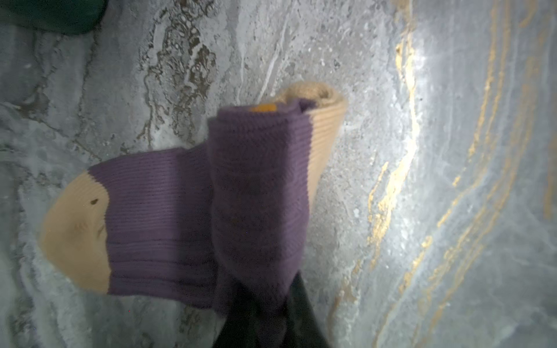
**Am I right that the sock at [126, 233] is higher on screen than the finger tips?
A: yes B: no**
A

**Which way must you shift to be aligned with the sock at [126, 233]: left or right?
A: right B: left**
B

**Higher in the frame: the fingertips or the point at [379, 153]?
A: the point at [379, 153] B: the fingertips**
A

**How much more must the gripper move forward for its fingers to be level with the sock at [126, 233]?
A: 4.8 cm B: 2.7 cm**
B

